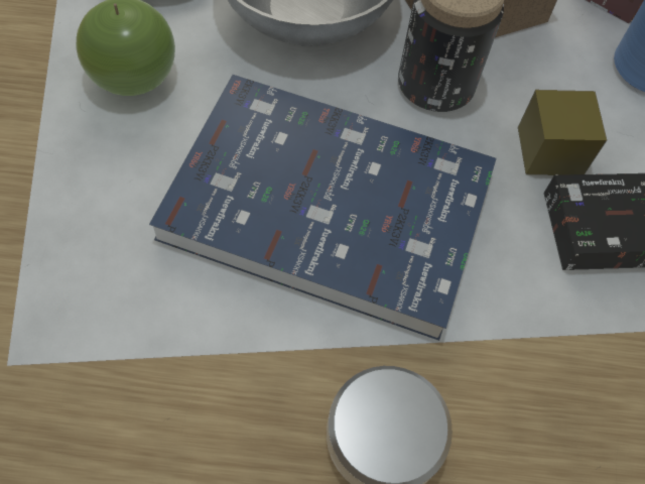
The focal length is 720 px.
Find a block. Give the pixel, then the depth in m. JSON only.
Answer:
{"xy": [560, 132], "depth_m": 0.592}

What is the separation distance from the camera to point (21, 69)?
0.661 m

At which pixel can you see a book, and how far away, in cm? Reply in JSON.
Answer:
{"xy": [329, 205], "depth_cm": 57.8}

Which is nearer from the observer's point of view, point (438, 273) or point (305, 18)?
point (438, 273)

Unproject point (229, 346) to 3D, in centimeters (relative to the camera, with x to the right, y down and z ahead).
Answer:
(-7.1, 7.9, 54.4)

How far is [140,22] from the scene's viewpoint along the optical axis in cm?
59.7

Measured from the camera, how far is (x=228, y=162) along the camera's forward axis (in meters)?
0.592

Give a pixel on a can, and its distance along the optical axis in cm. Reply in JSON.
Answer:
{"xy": [388, 428], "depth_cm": 48.6}

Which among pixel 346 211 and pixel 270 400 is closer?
pixel 270 400

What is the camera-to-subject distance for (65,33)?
0.684 m

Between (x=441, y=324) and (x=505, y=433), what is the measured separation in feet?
0.297

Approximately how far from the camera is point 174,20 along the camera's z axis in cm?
69.9

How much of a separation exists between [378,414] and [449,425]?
5.0 cm

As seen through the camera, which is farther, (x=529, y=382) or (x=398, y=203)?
(x=398, y=203)

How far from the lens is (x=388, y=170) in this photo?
0.596 m

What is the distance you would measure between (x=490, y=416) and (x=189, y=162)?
1.011 feet

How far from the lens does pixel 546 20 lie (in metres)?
0.720

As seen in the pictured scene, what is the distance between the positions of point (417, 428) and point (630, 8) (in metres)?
0.488

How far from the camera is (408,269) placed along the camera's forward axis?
0.554 metres

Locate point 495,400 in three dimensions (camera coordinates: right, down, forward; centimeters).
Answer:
(12.9, 11.8, 53.5)
